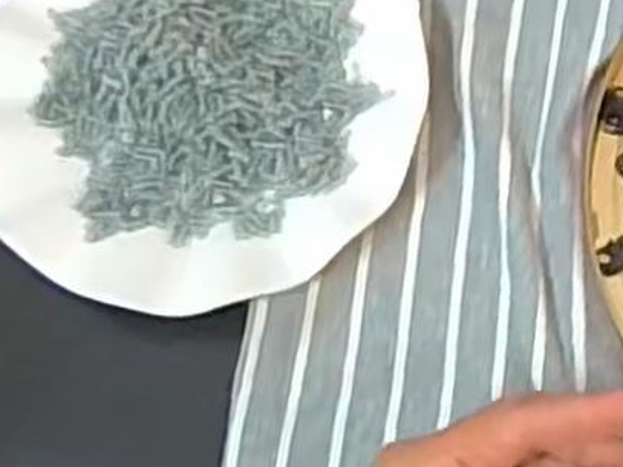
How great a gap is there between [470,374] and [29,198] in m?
0.188

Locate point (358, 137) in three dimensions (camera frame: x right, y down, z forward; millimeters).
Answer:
(20, -39, 459)

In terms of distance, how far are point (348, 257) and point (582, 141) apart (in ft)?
0.355

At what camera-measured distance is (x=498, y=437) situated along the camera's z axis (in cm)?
35.2

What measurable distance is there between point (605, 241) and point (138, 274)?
0.186 m

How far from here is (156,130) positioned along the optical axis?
1.548 feet

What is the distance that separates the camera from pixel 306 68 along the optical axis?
1.548 ft

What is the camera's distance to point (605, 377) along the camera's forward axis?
1.394 feet

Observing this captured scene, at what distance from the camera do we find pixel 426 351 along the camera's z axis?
440 mm

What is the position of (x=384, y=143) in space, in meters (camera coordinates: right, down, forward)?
(0.031, -0.036, 0.455)

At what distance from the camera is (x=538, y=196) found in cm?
44.9

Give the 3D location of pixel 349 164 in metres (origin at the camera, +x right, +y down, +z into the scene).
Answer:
(0.017, -0.027, 0.455)

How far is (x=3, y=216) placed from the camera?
0.461 metres

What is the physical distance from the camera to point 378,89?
46.5 cm

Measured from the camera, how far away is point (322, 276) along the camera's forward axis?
44.4cm

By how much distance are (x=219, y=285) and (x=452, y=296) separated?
9.2cm

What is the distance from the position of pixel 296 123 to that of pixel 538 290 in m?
0.119

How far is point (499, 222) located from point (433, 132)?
49 millimetres
